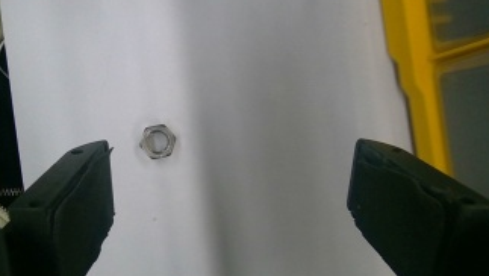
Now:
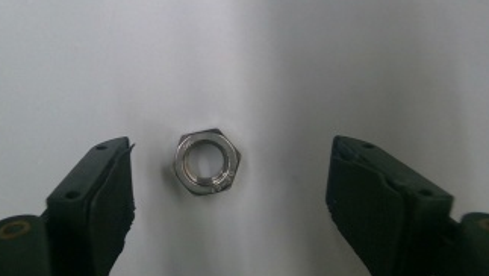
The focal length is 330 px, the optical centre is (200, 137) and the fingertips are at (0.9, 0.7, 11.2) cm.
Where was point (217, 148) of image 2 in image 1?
[163, 134]
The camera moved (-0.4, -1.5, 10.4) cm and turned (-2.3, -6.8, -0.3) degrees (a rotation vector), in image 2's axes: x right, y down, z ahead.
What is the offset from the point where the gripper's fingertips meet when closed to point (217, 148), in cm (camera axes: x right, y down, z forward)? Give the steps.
In image 1: (163, 134)
Lens distortion: small
With the camera's turn undone = (163, 134) rotated by (2.3, 6.8, 0.3) degrees = (202, 121)
Disparity in y = 121 - 148 = -27 px
Pixels from centre = 121 - 137 = -16 px
Depth = (focal length · move down - pixels from centre · move ahead) / disparity = (330 · (-1.5) - (-16) · 10.4) / (-27) = (-495 - (-166.4)) / (-27) = -328.6 / (-27) = 12.2 cm
Right of the camera = (x - centre x) · depth / focal length = (217 - 200) · 12.2 / 330 = 0.6 cm
Down from the camera = (y - centre y) · depth / focal length = (148 - 137) · 12.2 / 330 = 0.4 cm
Offset = (right, down, depth) - fingertips = (0.6, 0.4, 12.2) - (0.9, 0.7, 11.2) = (-0.3, -0.3, 1.0) cm
If I closed now, would that point be between the fingertips? maybe
